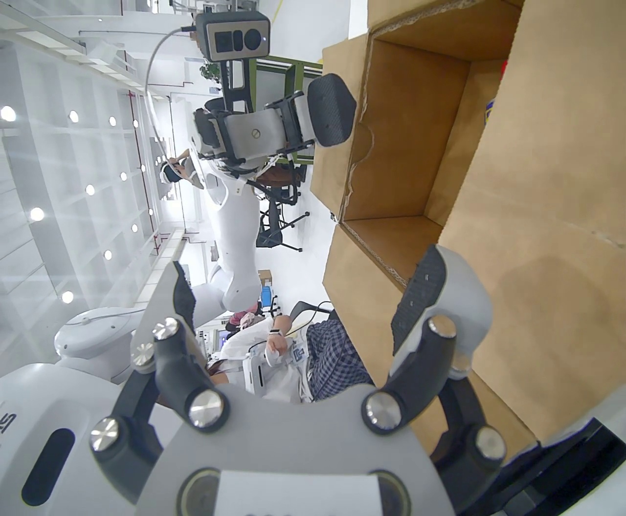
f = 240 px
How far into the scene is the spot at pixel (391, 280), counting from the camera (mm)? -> Maybe 242 millimeters.
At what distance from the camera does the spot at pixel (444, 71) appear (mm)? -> The camera is 279 millimeters from the spot at pixel (444, 71).
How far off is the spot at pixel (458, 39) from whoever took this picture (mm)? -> The depth is 211 millimeters.
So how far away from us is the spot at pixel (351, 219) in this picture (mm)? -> Somewhere near 357 millimeters.
